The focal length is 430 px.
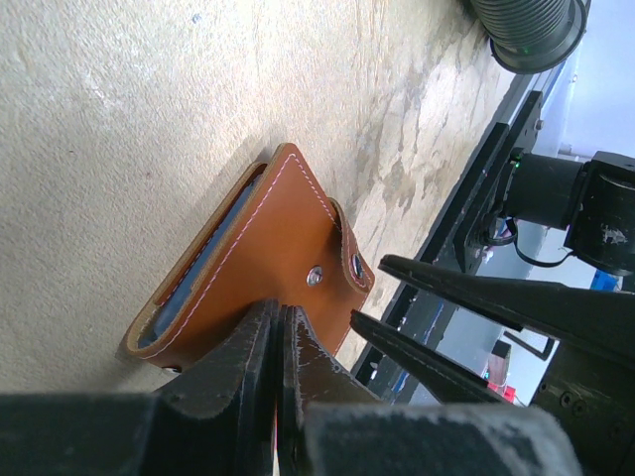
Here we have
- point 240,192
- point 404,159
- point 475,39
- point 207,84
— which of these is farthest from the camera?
point 475,39

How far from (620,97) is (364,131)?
0.574 metres

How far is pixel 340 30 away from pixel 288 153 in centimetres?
5.9

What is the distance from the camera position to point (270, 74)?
0.137 m

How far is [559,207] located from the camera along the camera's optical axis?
0.374 meters

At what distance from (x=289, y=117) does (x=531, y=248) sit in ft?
1.336

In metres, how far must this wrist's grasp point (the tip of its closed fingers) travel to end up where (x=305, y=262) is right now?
0.023

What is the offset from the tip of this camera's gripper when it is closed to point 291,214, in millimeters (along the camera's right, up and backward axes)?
(4, 34, 2)

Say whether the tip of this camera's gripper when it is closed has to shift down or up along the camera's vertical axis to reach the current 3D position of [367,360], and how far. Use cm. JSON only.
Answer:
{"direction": "down", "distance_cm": 5.9}

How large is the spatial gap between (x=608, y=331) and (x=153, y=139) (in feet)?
0.430

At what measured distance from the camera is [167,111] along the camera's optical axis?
0.110 metres

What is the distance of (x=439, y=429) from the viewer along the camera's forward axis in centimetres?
3.2

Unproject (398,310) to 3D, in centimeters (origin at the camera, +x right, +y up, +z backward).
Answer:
(5.9, -5.4, -31.6)

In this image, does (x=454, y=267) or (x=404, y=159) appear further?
(x=454, y=267)

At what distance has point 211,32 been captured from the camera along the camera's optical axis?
4.48 inches

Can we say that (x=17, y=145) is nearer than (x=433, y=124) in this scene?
Yes

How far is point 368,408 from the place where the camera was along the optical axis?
33 mm

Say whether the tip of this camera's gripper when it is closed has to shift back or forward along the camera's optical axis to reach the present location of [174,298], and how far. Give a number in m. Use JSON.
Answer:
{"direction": "back", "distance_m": 0.025}

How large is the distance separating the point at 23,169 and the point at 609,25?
66.9 cm

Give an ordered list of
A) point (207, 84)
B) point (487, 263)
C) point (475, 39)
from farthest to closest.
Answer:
point (487, 263) > point (475, 39) > point (207, 84)

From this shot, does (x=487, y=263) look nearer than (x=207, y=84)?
No

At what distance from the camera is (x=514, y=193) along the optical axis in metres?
0.397

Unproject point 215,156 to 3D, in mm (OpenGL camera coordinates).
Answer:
(-31, 25, -128)

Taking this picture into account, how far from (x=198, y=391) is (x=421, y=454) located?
5.2 centimetres

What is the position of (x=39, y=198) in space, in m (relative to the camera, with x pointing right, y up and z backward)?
(-0.061, 0.009, -0.090)

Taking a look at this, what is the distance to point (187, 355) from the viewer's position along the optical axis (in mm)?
123

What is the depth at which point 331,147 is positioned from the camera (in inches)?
7.05
